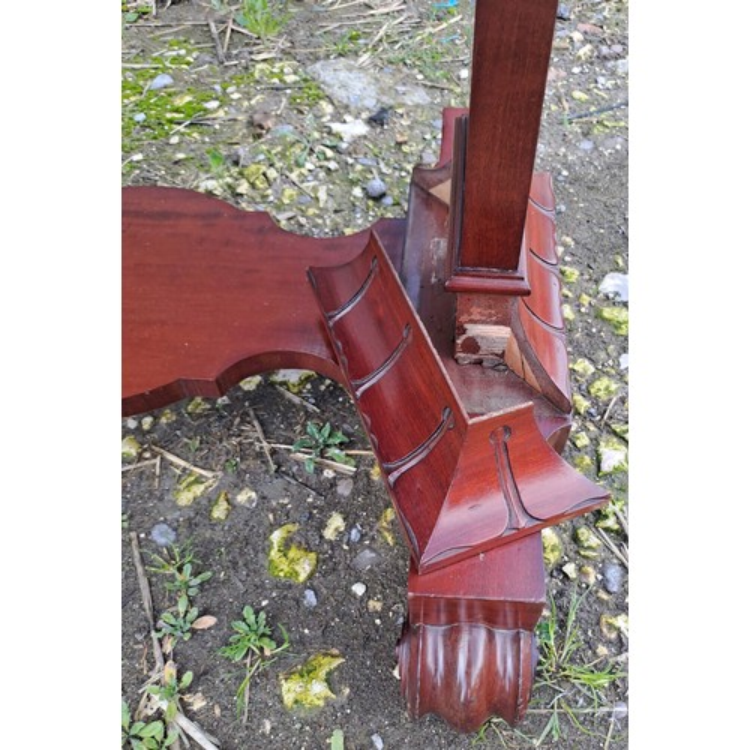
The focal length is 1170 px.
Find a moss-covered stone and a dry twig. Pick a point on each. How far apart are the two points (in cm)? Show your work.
Moss-covered stone: at (309, 681), depth ≈ 81.4 cm
Dry twig: at (185, 464), depth ≈ 92.7 cm
Gap across the image ≈ 17.7 cm
Depth gap = 92.7 − 81.4 = 11.3 cm
Distance = √(gap across the image² + depth gap²) = √(17.7² + 11.3²) = 21.0 cm
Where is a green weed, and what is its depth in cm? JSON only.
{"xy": [252, 650], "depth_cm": 83.0}
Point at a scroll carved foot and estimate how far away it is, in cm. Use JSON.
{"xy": [474, 636], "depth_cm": 75.4}
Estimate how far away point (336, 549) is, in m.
0.874
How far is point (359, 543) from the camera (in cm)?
87.6
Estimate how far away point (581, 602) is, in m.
0.856
